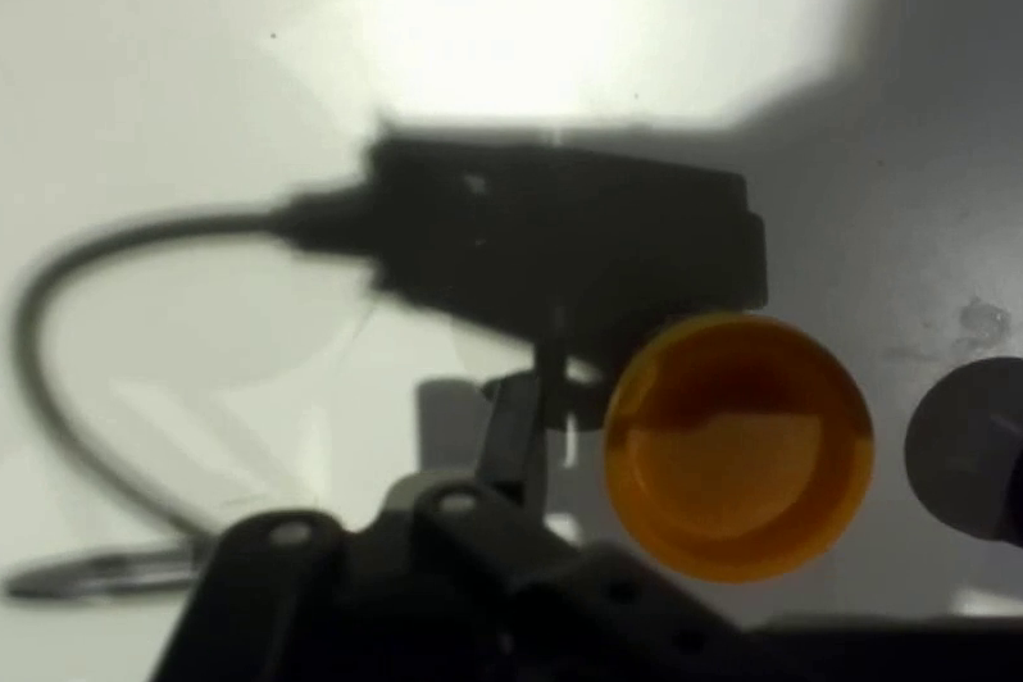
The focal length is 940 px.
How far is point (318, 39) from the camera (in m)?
0.209
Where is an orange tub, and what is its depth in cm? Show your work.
Pixel: (739, 454)
Edges: (603, 447), (873, 447)
Span in the image = 873 - 603 = 270 px
Actual span: about 5.2 cm
Distance = focal length * actual span / span in the image = 940 * 5.2 / 270 = 18.1 cm
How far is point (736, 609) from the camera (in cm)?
24.0
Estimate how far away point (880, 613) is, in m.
0.242
